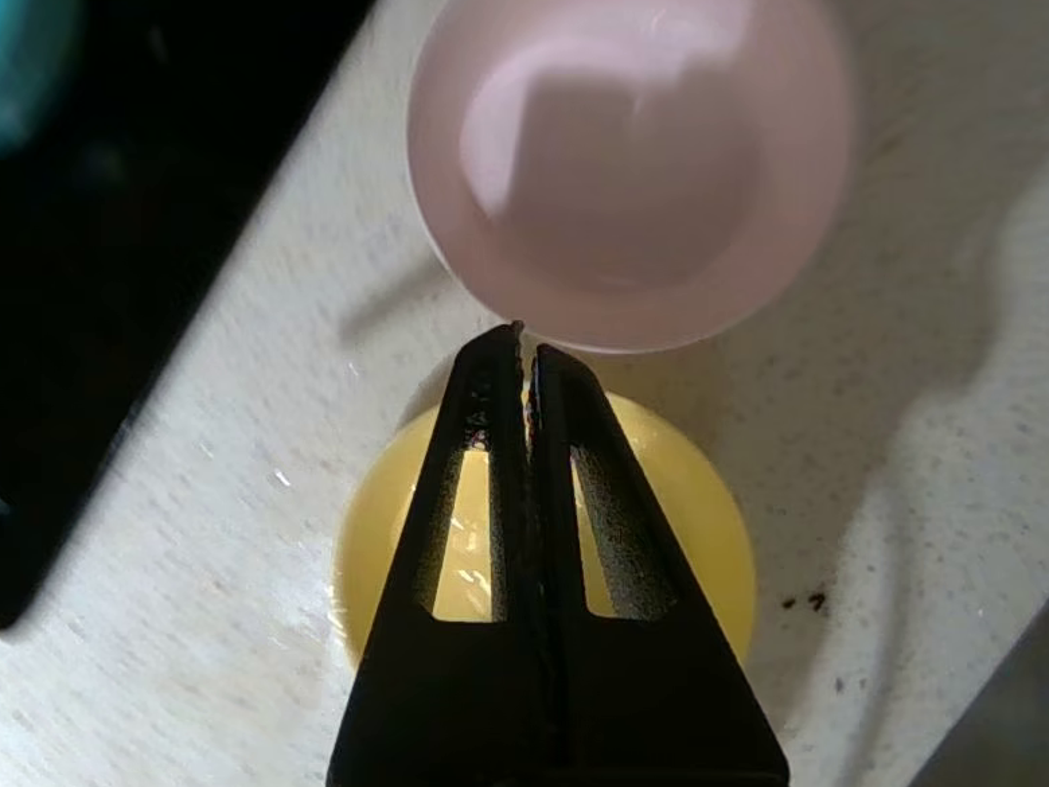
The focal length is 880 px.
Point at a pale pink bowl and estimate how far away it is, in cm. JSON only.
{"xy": [628, 145], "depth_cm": 28.2}
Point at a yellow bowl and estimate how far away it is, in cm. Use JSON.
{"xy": [694, 498], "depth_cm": 25.2}
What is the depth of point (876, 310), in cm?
28.2
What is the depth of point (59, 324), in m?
0.302
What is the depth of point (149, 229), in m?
0.295
